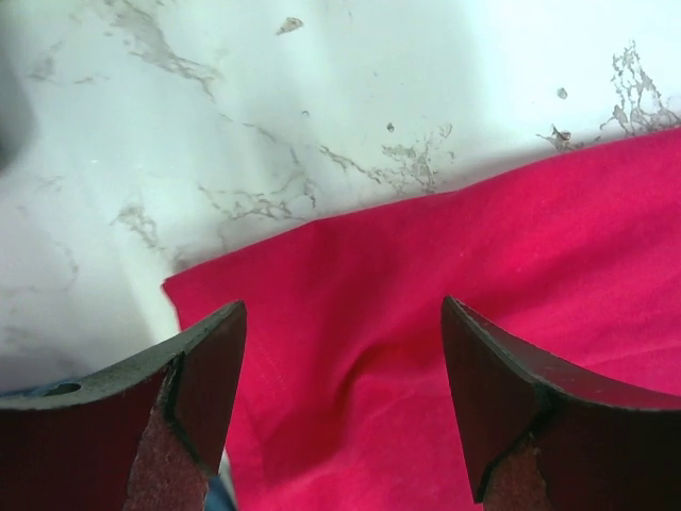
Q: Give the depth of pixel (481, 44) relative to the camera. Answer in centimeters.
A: 18.3
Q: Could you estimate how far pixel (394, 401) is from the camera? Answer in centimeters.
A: 21.4
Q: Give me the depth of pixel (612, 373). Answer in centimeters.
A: 21.2
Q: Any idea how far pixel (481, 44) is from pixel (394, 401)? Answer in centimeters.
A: 17.5
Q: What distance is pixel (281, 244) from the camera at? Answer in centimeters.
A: 19.4
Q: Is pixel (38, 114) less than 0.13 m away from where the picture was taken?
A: No.
